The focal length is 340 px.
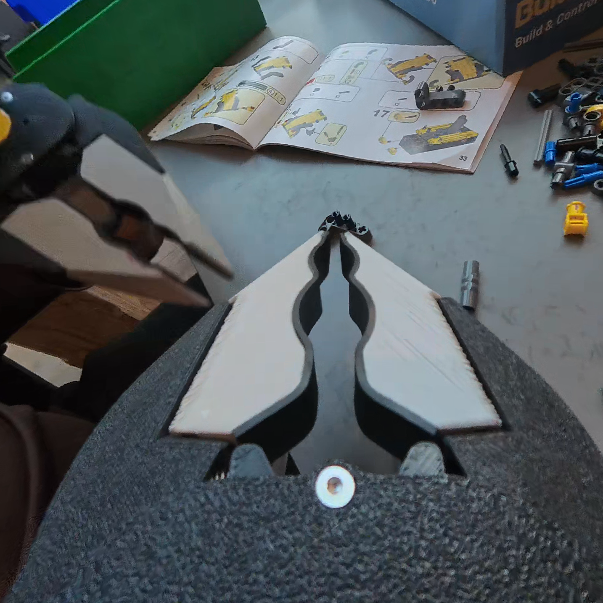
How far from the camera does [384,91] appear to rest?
23.8 cm

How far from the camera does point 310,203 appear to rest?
226 millimetres

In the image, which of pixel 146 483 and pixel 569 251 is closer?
pixel 146 483

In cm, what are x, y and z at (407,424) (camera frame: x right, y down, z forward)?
(2.1, 2.4, 6.7)

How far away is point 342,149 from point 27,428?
1.020 feet

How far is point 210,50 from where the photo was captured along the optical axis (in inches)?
15.73

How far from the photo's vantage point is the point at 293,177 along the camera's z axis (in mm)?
246

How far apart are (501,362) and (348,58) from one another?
298mm

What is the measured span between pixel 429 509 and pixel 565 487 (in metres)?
0.025

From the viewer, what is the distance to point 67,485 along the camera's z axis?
0.063m

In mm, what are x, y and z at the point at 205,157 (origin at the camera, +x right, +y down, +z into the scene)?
(-87, -137, 318)

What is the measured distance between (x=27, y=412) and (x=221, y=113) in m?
0.289

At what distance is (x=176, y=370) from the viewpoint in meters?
0.080

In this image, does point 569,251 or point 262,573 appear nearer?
point 262,573

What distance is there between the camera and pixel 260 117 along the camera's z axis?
0.283 meters

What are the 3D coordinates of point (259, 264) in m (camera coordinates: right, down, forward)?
(-0.025, -0.025, 0.220)

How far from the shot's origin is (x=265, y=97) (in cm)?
28.5

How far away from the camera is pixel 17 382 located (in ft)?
1.514

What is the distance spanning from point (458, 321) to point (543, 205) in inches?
4.44
